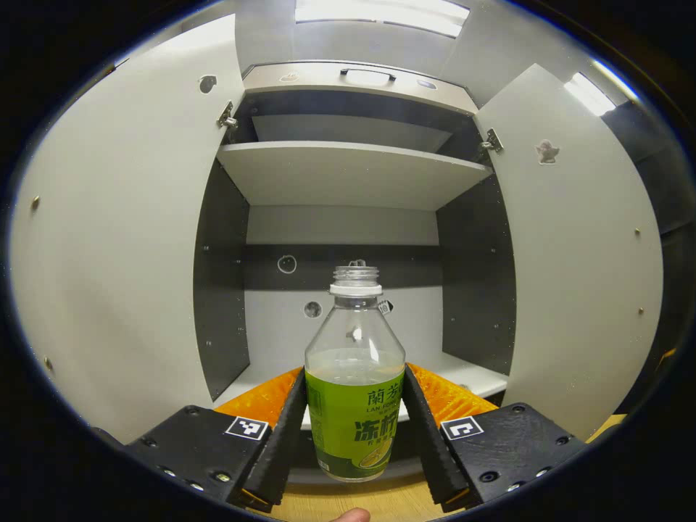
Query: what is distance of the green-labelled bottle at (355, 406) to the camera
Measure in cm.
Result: 9.3 cm
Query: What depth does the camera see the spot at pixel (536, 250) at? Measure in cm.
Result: 24.9 cm
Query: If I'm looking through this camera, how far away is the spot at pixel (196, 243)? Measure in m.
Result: 0.240 m
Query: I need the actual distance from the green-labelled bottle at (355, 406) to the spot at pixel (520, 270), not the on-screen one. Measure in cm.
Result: 32.8 cm
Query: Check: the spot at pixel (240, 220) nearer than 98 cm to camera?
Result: yes
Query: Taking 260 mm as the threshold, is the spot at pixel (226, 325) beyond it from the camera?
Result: yes
